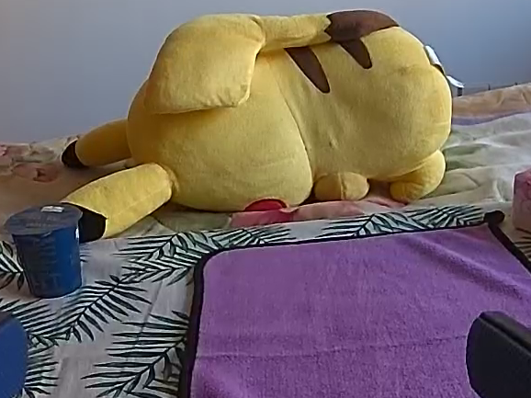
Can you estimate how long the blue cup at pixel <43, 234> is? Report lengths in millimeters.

81 millimeters

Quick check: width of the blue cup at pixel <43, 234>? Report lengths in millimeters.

55 millimeters

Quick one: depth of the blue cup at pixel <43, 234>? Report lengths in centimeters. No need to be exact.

55 centimeters

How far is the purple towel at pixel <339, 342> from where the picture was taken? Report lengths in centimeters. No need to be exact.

47 centimeters

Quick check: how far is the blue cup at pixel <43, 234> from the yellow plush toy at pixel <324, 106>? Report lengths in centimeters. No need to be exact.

37 centimeters

